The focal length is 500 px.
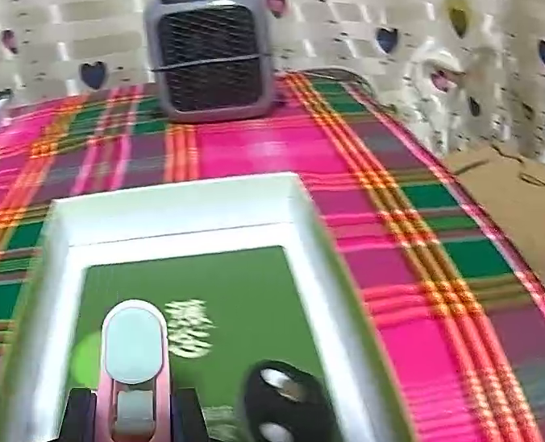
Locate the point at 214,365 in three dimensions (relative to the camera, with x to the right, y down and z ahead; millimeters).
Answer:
(-24, 64, 213)

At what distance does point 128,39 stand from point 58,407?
677mm

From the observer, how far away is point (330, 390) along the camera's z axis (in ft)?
0.66

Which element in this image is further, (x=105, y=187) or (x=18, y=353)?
(x=105, y=187)

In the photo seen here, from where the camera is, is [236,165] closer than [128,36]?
Yes

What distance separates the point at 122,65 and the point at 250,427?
2.336ft

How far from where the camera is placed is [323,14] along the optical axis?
29.87 inches

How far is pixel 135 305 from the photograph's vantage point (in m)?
0.12

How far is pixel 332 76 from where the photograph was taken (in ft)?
2.03

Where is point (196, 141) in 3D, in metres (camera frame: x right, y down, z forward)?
(-0.066, -0.072, 0.441)

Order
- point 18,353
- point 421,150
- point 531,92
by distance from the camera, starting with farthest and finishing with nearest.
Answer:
point 531,92
point 421,150
point 18,353

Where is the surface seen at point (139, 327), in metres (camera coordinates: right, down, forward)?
(-0.033, 0.027, 0.120)

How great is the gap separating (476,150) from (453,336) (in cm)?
62.3

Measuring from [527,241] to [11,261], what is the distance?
0.58m

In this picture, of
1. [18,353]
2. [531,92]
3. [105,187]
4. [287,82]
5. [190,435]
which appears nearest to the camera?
[190,435]

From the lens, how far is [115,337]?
0.381ft

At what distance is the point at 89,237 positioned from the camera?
0.944ft

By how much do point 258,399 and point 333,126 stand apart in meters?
0.34

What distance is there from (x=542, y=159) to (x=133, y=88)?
77.3cm

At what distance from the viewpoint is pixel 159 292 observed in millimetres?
257

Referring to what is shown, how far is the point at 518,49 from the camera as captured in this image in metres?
0.79

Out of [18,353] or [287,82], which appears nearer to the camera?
[18,353]

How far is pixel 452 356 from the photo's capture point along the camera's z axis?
216 mm
